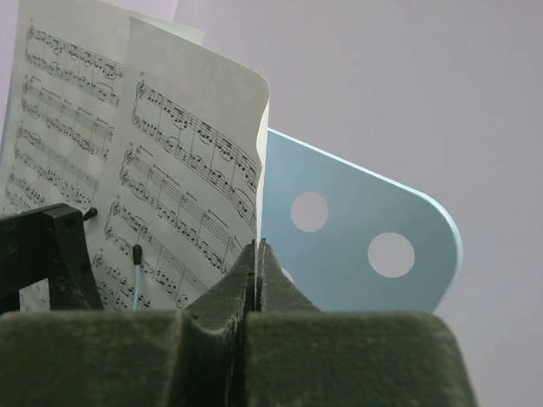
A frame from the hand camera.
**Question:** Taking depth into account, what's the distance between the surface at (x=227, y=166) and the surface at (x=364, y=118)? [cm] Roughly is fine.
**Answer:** Around 44 cm

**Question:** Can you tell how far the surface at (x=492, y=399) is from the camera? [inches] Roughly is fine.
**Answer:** Around 18 in

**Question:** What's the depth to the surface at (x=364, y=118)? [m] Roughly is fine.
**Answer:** Around 0.57 m

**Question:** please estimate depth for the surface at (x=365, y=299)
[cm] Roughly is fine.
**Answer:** Around 16 cm

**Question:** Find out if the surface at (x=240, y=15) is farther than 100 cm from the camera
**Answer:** No

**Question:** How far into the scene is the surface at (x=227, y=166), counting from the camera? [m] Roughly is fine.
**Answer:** Around 0.18 m

